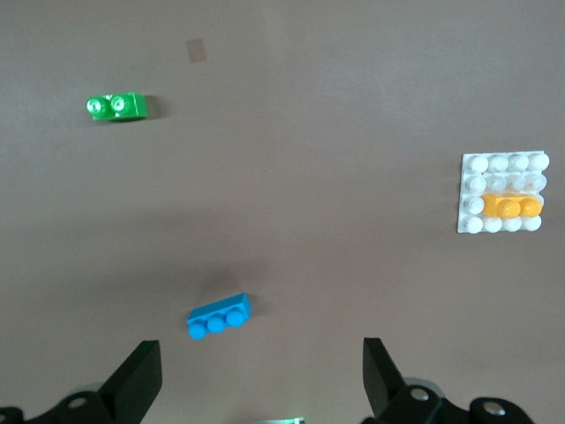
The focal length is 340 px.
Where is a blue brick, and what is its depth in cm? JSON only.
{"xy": [214, 317], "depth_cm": 52.7}
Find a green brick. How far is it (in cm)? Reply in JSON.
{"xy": [122, 106], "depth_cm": 45.0}
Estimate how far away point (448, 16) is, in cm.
48.6
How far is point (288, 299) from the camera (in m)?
0.577
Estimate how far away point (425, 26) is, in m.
0.488
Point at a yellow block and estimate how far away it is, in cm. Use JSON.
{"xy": [499, 205], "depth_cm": 50.4}
